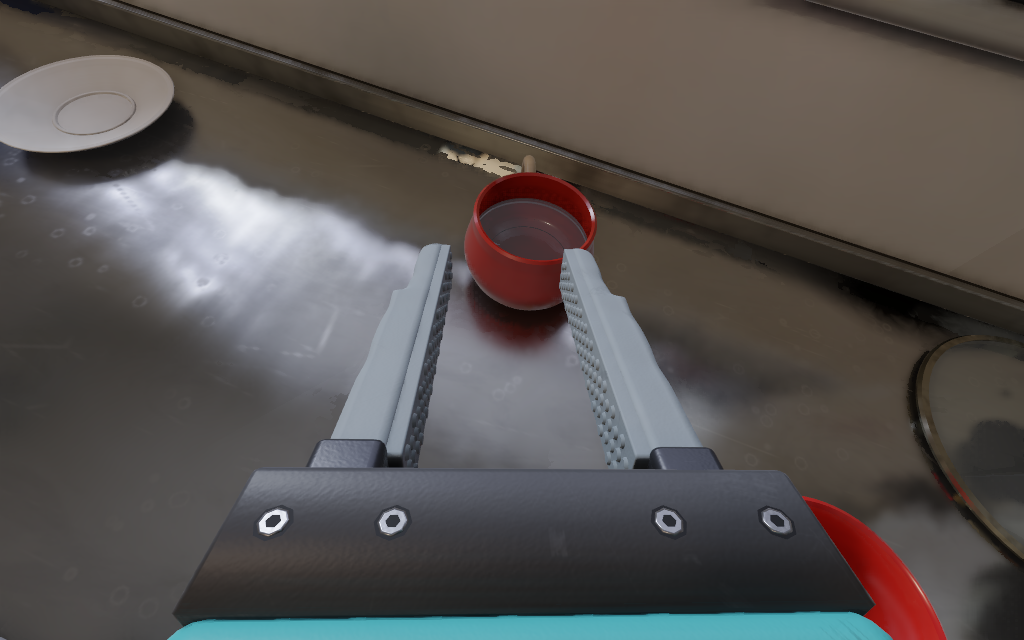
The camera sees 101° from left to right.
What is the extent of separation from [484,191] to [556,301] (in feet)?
0.326

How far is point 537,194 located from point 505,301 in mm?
99

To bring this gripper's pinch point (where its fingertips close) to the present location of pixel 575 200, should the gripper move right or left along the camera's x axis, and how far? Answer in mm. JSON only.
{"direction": "right", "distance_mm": 52}

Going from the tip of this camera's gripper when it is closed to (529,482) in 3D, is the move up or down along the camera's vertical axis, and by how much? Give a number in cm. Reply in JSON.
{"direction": "down", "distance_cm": 4.5}

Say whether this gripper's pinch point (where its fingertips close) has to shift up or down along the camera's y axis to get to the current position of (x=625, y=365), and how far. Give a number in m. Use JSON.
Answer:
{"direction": "down", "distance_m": 0.032}

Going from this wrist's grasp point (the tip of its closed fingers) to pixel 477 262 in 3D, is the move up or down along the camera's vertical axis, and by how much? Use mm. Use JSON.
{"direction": "up", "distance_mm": 21}

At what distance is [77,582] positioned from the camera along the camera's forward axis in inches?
9.24

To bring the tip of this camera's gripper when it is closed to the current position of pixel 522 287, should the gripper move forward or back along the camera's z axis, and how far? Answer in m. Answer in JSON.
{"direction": "forward", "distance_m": 0.138}

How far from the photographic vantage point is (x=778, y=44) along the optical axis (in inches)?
11.54

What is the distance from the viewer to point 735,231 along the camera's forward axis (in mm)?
414

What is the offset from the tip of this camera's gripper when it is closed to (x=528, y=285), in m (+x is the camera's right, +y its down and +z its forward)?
(0.014, -0.003, 0.137)

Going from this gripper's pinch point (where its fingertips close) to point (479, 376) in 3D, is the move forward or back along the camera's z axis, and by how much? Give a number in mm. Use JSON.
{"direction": "forward", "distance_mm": 153}

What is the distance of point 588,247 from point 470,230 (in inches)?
3.51

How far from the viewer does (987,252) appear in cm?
35.6

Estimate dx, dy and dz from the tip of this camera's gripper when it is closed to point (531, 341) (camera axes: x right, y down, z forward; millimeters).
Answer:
(18, 39, 172)

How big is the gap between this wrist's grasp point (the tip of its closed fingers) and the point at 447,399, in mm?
169

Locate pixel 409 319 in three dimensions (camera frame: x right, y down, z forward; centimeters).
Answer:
(-2.8, 0.0, 11.4)

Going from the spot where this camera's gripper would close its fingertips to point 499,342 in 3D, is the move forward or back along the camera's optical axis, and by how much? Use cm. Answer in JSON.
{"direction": "forward", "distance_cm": 16.9}

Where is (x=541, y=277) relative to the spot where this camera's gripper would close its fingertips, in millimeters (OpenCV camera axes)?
(23, -9, 132)

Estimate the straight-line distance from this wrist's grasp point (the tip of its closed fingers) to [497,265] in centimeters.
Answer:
13.5
